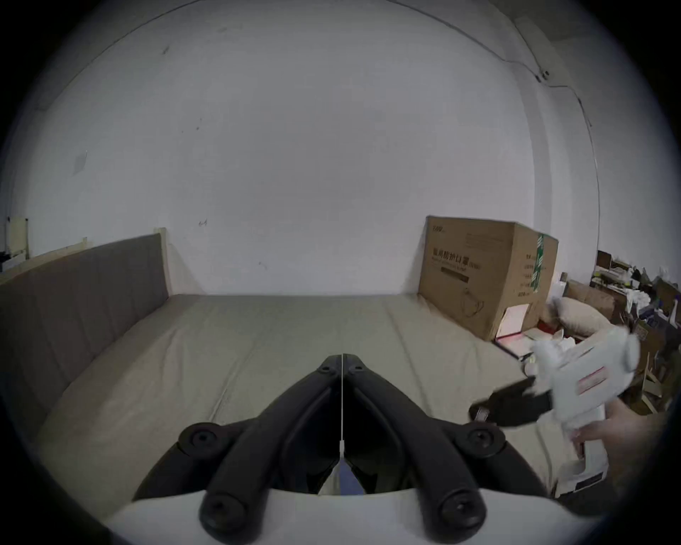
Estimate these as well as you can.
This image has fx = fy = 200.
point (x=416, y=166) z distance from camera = 1020mm
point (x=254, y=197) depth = 901mm
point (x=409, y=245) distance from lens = 1142mm
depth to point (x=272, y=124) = 810mm
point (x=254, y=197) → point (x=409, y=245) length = 891mm
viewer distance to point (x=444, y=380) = 470mm
